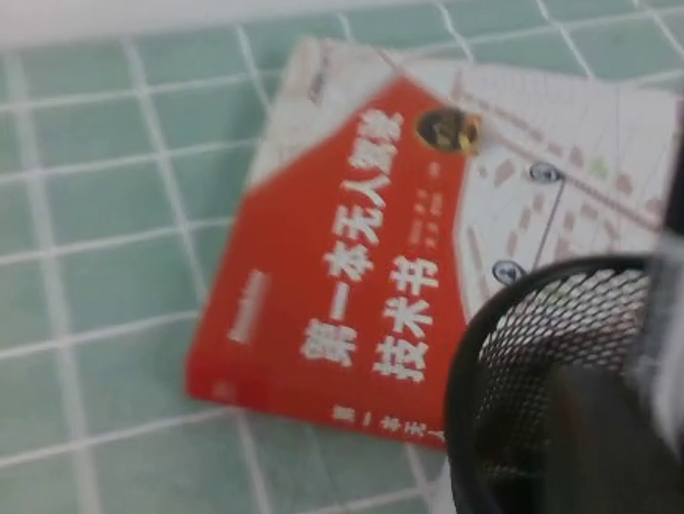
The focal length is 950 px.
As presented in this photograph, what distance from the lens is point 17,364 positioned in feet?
1.133

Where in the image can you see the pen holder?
(511,350)

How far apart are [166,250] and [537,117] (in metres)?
0.184

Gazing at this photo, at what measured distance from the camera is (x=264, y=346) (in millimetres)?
338

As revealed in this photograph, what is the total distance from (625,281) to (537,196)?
161 mm

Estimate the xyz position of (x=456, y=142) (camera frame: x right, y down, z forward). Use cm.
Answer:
(5.1, -5.1, 42.5)

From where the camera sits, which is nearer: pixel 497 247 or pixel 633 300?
pixel 633 300

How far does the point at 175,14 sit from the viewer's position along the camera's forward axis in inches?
19.07

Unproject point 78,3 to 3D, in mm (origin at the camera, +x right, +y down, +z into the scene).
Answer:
(-130, -125, 466)

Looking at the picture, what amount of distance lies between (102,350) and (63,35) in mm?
200

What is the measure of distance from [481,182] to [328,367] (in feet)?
0.402

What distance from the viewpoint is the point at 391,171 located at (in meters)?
0.406

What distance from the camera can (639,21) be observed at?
0.520 metres

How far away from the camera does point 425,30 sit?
1.654 ft

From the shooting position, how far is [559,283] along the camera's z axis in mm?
246

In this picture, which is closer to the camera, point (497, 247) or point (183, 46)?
point (497, 247)

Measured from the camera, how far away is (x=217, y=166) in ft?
1.381

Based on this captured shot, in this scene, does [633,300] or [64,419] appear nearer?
[633,300]
